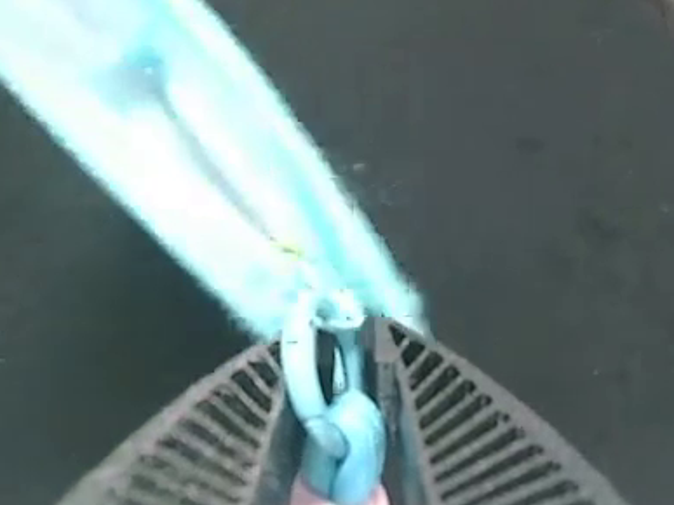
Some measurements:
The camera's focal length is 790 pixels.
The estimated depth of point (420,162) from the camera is 35.9 cm.
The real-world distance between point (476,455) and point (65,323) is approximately 24.1 cm.
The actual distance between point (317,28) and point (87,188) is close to 13.1 cm.
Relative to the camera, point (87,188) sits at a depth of 32.6 cm.
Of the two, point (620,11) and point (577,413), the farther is point (620,11).
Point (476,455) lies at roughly 9.7 cm from the camera.
